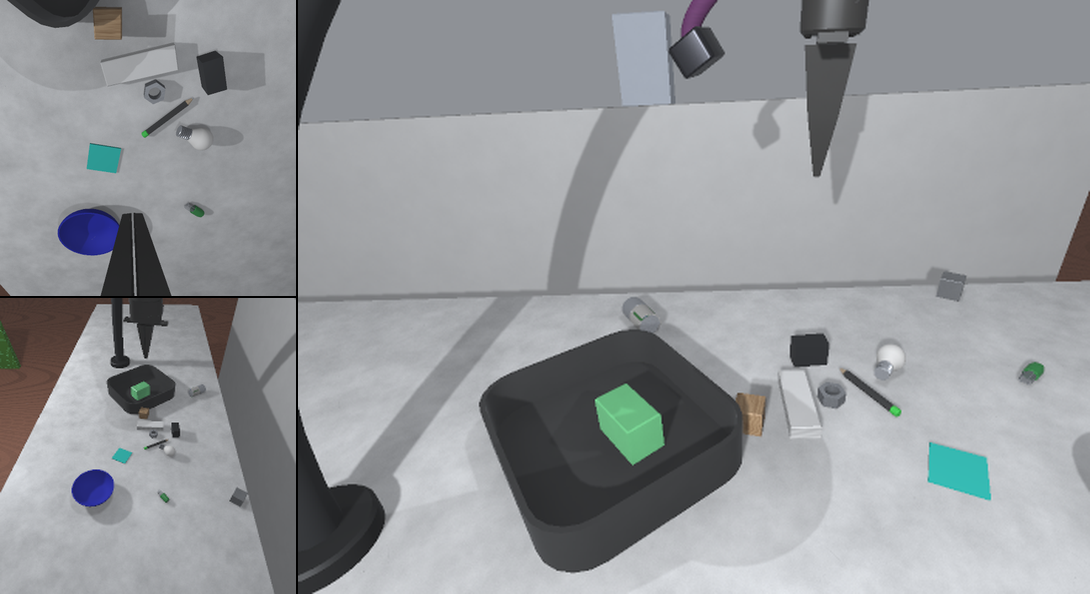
How far does the spot at <50, 73> lie from the point of view of this shot, in centimetres? I'd say 32.2 centimetres.
Does the tile at pixel <103, 158> or the spot at <238, 227> sit farther from the camera? I think the spot at <238, 227>.
What's the camera depth reading for the plug at pixel <194, 209>, in centimetres? About 45.4 centimetres from the camera.
Report the depth value at the bulb at pixel <196, 136>. Measure in centimetres. The camera is 35.7 centimetres from the bulb at pixel <196, 136>.
From the camera, how far is the pencil at pixel <166, 118>, in centimetres? The pencil at pixel <166, 118> sits about 35.8 centimetres away.
Report the depth value at the nut at pixel <157, 97>. Measure in centimetres. Somewhere near 34.1 centimetres.
